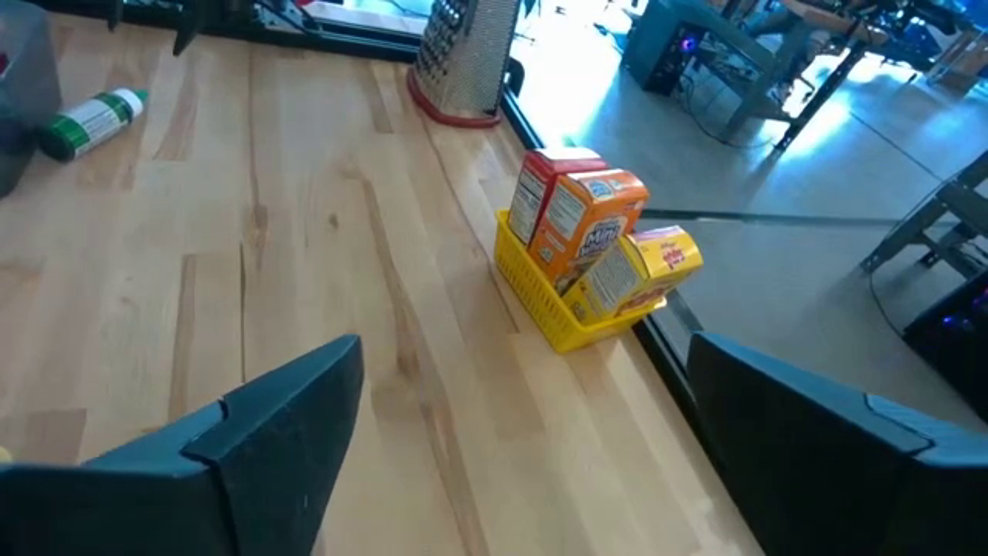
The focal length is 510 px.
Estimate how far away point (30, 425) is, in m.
0.299
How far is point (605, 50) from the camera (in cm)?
374.8
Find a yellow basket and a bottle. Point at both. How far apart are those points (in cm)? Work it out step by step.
Yellow basket: pixel (567, 334), depth ≈ 43.8 cm
Bottle: pixel (87, 124), depth ≈ 44.5 cm
Difference in the image plane ≈ 46.6 cm
Depth difference = 44.5 - 43.8 = 0.7 cm
Distance = sqrt(difference in the image plane^2 + depth difference^2) = sqrt(46.6^2 + 0.7^2) = 46.6 cm
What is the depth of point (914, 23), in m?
3.345
